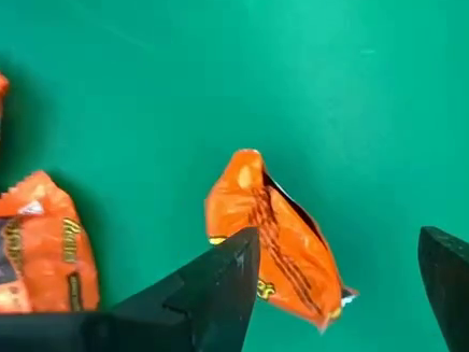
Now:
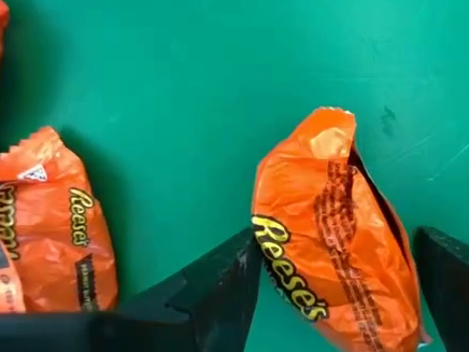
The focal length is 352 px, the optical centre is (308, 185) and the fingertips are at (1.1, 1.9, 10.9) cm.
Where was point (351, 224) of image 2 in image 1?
[277, 226]
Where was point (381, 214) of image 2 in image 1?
[297, 216]
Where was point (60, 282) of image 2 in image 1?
[56, 291]
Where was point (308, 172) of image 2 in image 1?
[239, 198]
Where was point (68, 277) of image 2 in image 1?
[61, 287]
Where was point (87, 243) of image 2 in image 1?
[76, 260]
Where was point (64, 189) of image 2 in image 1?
[57, 219]
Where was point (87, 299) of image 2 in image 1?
[76, 304]
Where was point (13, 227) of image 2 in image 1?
[19, 250]
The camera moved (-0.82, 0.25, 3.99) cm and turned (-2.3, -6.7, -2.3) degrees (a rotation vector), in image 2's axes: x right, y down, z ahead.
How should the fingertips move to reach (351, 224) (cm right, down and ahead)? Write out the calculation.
Same point in image 1: (277, 226)
Lens distortion: small
With the camera's turn undone = (277, 226) rotated by (2.3, 6.7, 2.3) degrees = (317, 211)
Shift in x = 317 − 351 = -34 px
Pixels from centre = 317 − 308 = 9 px
Depth = (focal length × move right − pixels from centre × move ahead) / shift = (352 × (-0.82) − 9 × 3.99) / (-34) = (-288.64 − 35.91) / (-34) = -324.55 / (-34) = 9.5 cm
Right of the camera = (x − centre x) × depth / focal length = (351 − 308) × 9.5 / 352 = 1.2 cm
Down from the camera = (y − centre y) × depth / focal length = (224 − 185) × 9.5 / 352 = 1.1 cm
From the fingertips = (right, down, depth) − fingertips = (1.2, 1.1, 9.5) − (1.1, 1.9, 10.9) = (0.1, -0.8, -1.4) cm
Would closing now pinch that exact spot? maybe
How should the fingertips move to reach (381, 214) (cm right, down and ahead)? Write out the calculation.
Same point in image 1: (297, 216)
Lens distortion: small
With the camera's turn undone = (297, 216) rotated by (2.3, 6.7, 2.3) degrees = (337, 202)
Shift in x = 337 − 381 = -44 px
Pixels from centre = 337 − 308 = 29 px
Depth = (focal length × move right − pixels from centre × move ahead) / shift = (352 × (-0.82) − 29 × 3.99) / (-44) = (-288.64 − 115.71) / (-44) = -404.35 / (-44) = 9.2 cm
Right of the camera = (x − centre x) × depth / focal length = (381 − 308) × 9.2 / 352 = 1.9 cm
Down from the camera = (y − centre y) × depth / focal length = (214 − 185) × 9.2 / 352 = 0.8 cm
From the fingertips = (right, down, depth) − fingertips = (1.9, 0.8, 9.2) − (1.1, 1.9, 10.9) = (0.8, -1.1, -1.7) cm
Would closing now pinch that exact spot? maybe
